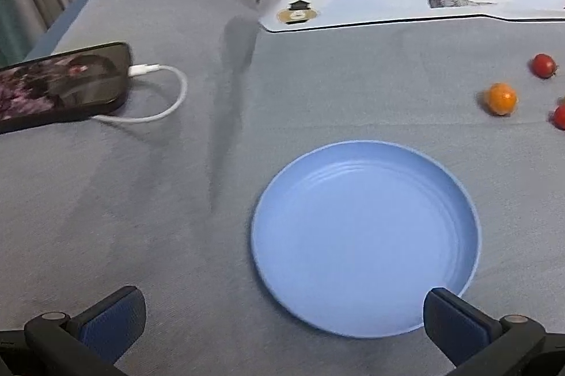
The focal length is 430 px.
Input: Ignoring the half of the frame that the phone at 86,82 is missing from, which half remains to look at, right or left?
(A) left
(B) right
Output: (A) left
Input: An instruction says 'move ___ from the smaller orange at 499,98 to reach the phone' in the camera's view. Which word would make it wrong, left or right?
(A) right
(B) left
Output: (A) right
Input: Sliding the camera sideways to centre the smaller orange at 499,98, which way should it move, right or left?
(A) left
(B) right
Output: (B) right
